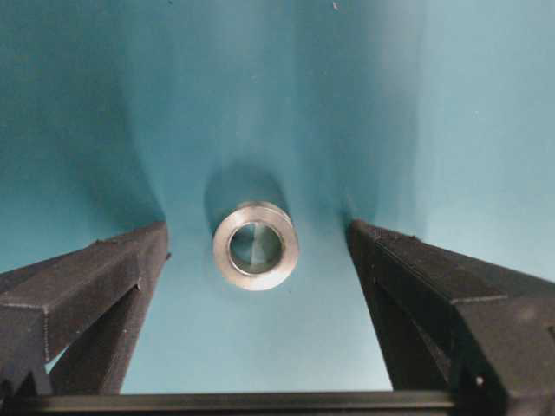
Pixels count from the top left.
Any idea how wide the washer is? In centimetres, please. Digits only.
2.3
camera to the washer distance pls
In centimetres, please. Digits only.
14.9
